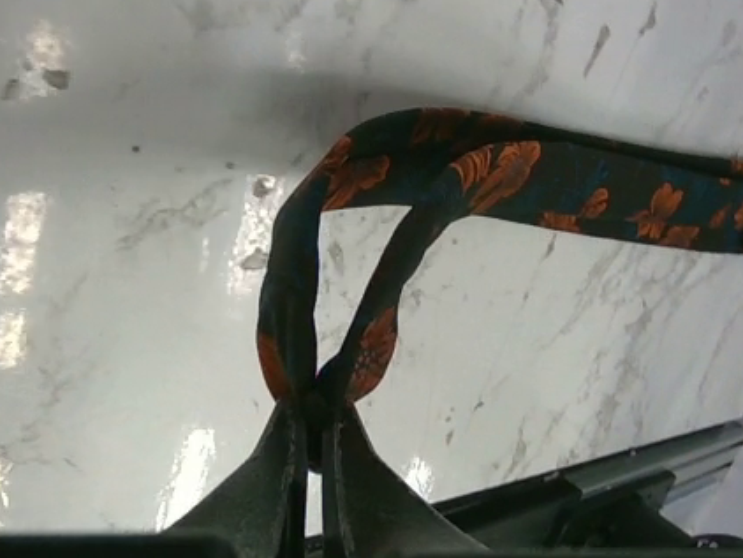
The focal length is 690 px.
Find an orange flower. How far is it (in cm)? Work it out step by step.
Position in the image: (650, 220)
Edge pixels: (639, 237), (669, 185)
Size in the image = √((669 − 639)² + (237 − 185)²) = 60 px
Real size ≈ 3.1 cm
Distance = focal length × real size / size in the image = 690 × 3.1 / 60 = 35.6 cm
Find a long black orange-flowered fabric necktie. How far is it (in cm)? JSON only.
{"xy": [411, 171], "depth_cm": 25.0}
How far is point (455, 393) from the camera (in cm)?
35.0
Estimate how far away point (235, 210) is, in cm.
21.7
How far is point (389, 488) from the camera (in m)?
0.092
